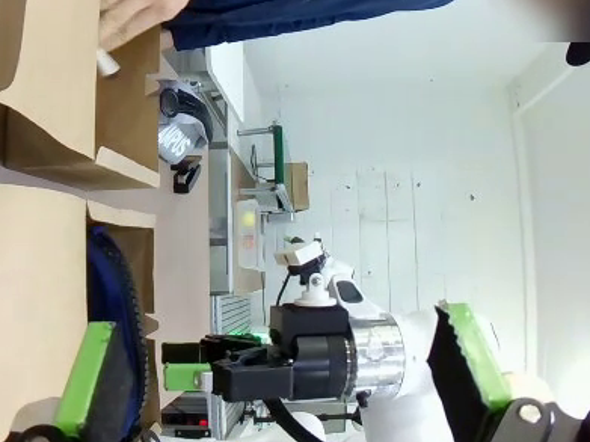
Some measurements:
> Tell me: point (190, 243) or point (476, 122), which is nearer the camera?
It looks like point (190, 243) is nearer.
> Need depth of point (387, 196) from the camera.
It's 3.81 m away.
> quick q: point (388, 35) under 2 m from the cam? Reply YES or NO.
NO
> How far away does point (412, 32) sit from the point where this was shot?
Estimated at 3.25 m.
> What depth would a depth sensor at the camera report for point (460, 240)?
Approximately 3.72 m.
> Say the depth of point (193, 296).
I'd estimate 1.08 m.
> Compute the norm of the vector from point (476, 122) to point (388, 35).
Close to 1.01 m.
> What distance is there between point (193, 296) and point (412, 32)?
roughly 2.71 m
